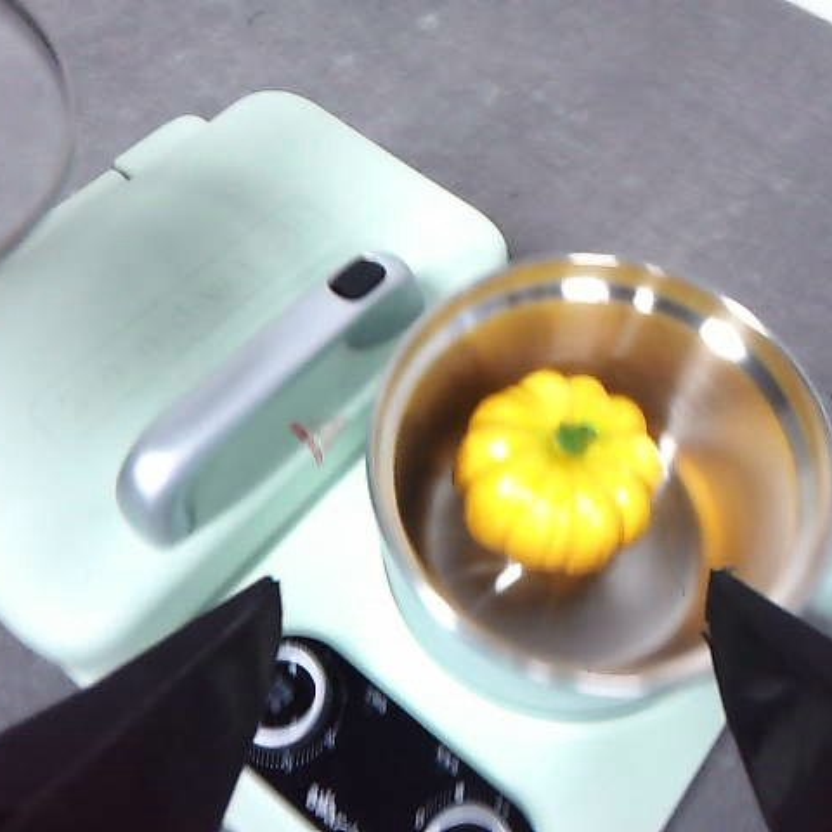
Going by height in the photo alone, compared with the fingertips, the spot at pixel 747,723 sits lower.
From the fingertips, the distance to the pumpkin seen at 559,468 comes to 17.0 centimeters.
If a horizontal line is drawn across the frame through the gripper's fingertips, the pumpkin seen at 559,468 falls above it.
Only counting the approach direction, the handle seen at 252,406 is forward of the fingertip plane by 15.3 centimeters.
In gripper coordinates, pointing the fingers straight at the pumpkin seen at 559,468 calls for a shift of 2.5 centimeters to the right and 5.3 centimeters down.
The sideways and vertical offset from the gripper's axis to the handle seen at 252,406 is 8.4 centimeters to the left and 2.5 centimeters down.
